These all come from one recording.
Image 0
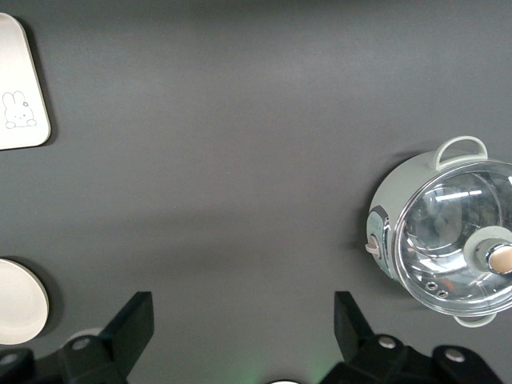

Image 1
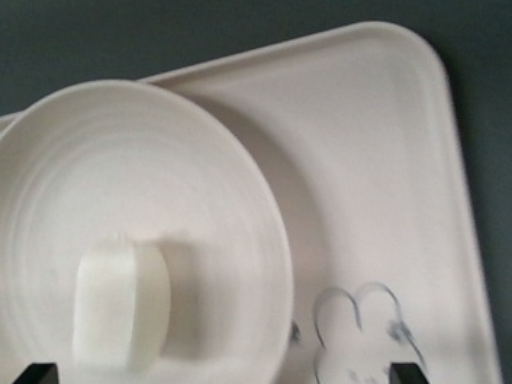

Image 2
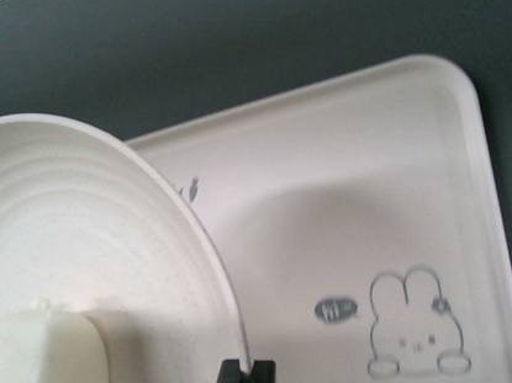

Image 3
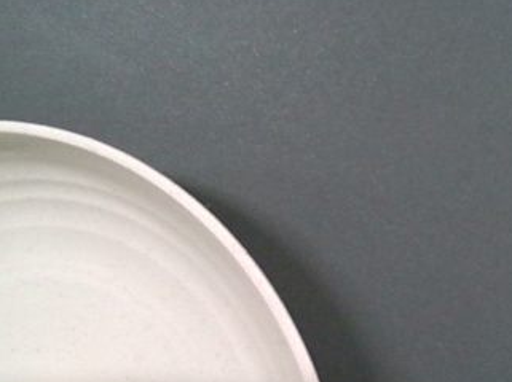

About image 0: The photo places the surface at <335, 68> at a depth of 524mm.
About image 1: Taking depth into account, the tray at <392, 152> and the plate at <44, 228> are 198mm apart.
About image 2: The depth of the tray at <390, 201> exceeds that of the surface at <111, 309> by 79mm.
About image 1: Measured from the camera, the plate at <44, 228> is 321mm away.
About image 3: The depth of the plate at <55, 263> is 187mm.
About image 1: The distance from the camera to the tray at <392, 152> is 261mm.
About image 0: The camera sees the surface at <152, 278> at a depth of 633mm.
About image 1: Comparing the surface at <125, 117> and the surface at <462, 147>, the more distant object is the surface at <125, 117>.
